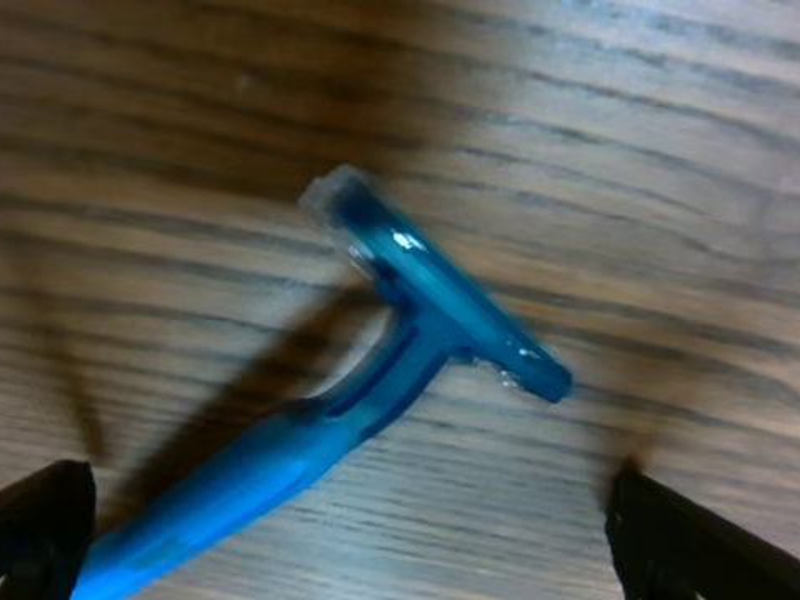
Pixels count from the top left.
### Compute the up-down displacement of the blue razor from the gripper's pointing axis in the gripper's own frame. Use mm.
36 mm up

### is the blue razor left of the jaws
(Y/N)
N

